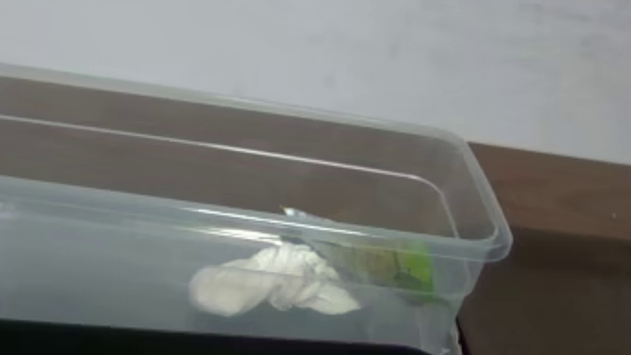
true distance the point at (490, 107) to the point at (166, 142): 14.0in.
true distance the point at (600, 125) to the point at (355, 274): 17.6in.
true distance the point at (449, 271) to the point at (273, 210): 6.0in.
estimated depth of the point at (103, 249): 10.3in.
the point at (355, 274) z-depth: 10.6in.
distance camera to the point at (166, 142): 14.6in.
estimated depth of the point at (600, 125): 24.2in.
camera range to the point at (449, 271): 10.6in.
